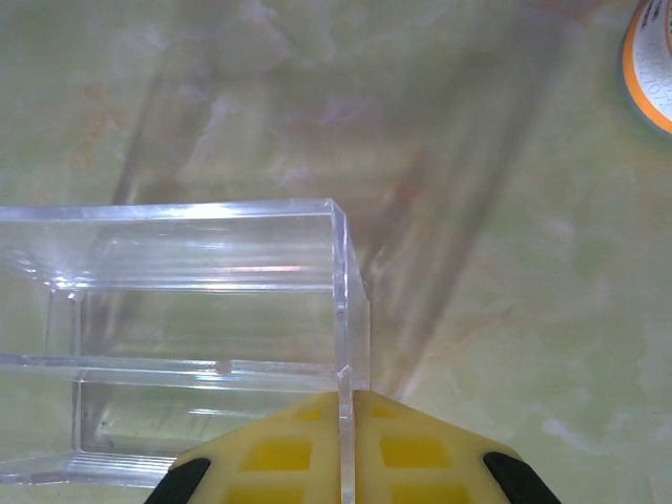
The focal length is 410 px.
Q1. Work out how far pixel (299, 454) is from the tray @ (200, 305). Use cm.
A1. 8.5 centimetres

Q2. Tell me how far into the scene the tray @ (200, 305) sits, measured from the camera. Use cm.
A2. 14.2 centimetres

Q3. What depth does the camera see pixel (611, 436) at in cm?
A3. 12.6 centimetres

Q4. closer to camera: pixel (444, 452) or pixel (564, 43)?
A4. pixel (444, 452)

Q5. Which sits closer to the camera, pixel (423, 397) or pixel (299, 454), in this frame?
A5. pixel (299, 454)

